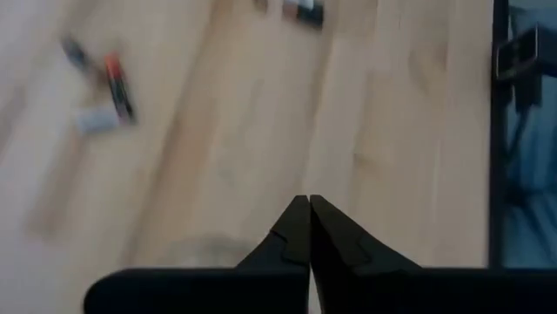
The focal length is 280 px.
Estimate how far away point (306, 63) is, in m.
0.31
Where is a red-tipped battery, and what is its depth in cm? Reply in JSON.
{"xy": [115, 72], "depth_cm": 27.2}
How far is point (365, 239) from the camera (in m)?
0.07
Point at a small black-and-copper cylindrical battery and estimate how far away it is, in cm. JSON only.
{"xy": [305, 14], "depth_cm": 31.0}
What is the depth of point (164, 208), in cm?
25.5
